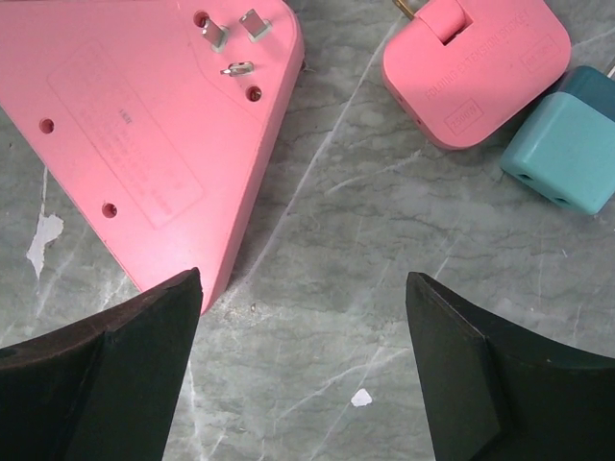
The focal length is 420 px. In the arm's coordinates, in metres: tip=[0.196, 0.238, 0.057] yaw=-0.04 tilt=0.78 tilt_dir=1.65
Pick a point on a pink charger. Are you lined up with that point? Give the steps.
Pink charger: at (478, 55)
Spot straight below the gripper: (320, 257)
Error right in the picture: about 0.066 m
Error up in the picture: about 0.086 m
Picture right, in the arm's axes = (cos(yaw), sin(yaw)) = (cos(-0.04), sin(-0.04)) = (0.999, -0.040)
Picture up, in the arm's axes = (-sin(yaw), cos(yaw)) = (0.040, 0.999)
Move = error right * picture right + error up * picture up = 0.066 * (0.999, -0.040) + 0.086 * (0.040, 0.999) = (0.069, 0.083) m
Goal = tip + move = (0.196, 0.238) + (0.069, 0.083) = (0.265, 0.321) m
Length of the move = sqrt(0.069^2 + 0.083^2) = 0.108 m
Lined up (within 0.02 m)? 0.108 >= 0.02, so no
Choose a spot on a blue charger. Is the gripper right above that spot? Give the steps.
Blue charger: at (591, 130)
Spot straight below the gripper: (320, 257)
Error right in the picture: about 0.106 m
Error up in the picture: about 0.055 m
Picture right, in the arm's axes = (cos(yaw), sin(yaw)) = (cos(-0.04), sin(-0.04)) = (0.999, -0.040)
Picture up, in the arm's axes = (-sin(yaw), cos(yaw)) = (0.040, 0.999)
Move = error right * picture right + error up * picture up = 0.106 * (0.999, -0.040) + 0.055 * (0.040, 0.999) = (0.108, 0.051) m
Goal = tip + move = (0.196, 0.238) + (0.108, 0.051) = (0.304, 0.289) m
Length of the move = sqrt(0.108^2 + 0.051^2) = 0.119 m
Lined up (within 0.02 m)? 0.119 >= 0.02, so no
